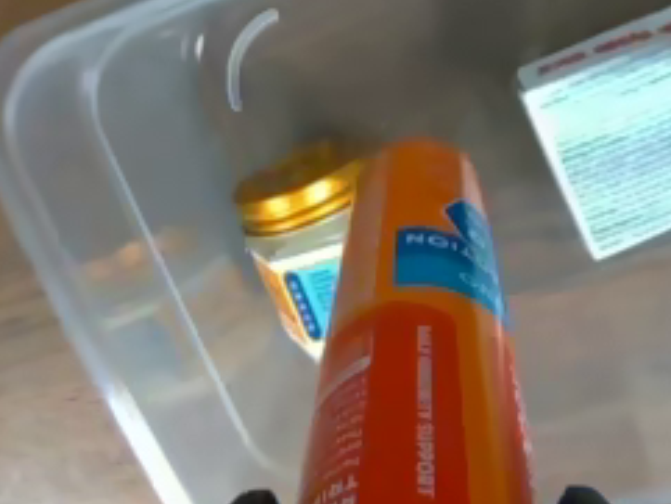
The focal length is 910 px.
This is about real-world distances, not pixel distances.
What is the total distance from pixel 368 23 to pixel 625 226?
0.298ft

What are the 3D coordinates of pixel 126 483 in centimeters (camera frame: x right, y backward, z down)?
(-7.0, -32.1, 7.9)

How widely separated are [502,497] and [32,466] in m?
0.267

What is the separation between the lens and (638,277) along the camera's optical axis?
269 millimetres

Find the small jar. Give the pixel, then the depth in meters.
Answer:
(293, 215), 0.231 meters

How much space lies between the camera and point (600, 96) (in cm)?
21.6

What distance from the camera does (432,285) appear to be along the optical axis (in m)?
0.126

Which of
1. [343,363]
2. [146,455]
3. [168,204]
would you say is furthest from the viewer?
[168,204]

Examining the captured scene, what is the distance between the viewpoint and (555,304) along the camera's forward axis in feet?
0.906

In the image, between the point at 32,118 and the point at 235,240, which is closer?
the point at 32,118

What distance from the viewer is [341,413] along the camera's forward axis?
106 millimetres

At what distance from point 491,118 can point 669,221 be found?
6.0cm

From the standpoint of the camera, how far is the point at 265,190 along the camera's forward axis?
23.9cm

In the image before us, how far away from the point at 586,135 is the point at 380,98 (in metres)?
0.066

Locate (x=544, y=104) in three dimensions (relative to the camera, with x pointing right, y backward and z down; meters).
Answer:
(0.052, -0.219, -0.037)

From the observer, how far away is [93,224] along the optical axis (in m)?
0.265

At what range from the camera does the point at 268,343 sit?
0.294 metres

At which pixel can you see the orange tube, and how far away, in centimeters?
[405,368], 10.7 centimeters
